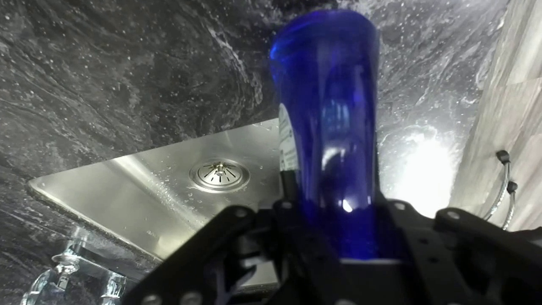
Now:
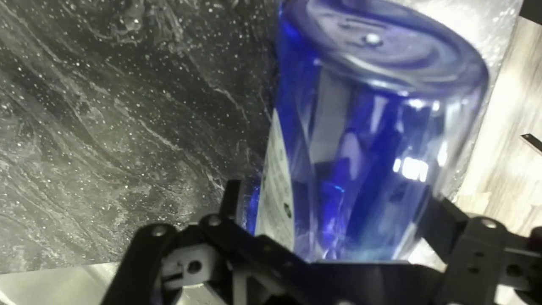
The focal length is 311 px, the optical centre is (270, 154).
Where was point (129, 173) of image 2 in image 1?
[127, 39]
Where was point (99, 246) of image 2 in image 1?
[123, 135]
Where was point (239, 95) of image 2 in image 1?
out of view
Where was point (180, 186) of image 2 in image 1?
[183, 49]
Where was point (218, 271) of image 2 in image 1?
on the gripper
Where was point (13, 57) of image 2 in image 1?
out of view
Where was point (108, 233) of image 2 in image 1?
[127, 118]
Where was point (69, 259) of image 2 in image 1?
[100, 152]
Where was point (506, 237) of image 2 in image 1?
on the gripper
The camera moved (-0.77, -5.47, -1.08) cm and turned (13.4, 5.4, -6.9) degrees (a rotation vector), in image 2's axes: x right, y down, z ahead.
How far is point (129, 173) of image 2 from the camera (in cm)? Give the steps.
Same point in image 1: (127, 39)
Lens distortion: small
Corrected for the turn = (127, 39) rotated by (-13.4, -5.4, 6.9) degrees = (111, 96)
Disparity in y = 96 − 173 = -77 px
Pixels from centre = 96 − 154 = -58 px
Depth = (focal length × move down − pixels from centre × move ahead) ÷ disparity = (311 × (-5.47) − (-58) × (-1.08)) ÷ (-77) = (-1701.17 − 62.64) ÷ (-77) = -1763.81 ÷ (-77) = 22.9 cm
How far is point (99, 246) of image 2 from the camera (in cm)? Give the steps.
Same point in image 1: (123, 135)
Lens distortion: small
Corrected for the turn = (123, 135) rotated by (-13.4, -5.4, 6.9) degrees = (83, 188)
Disparity in y = 188 − 246 = -58 px
Pixels from centre = 188 − 154 = 34 px
Depth = (focal length × move down − pixels from centre × move ahead) ÷ disparity = (311 × (-5.47) − 34 × (-1.08)) ÷ (-58) = (-1701.17 − (-36.72)) ÷ (-58) = -1664.45 ÷ (-58) = 28.7 cm
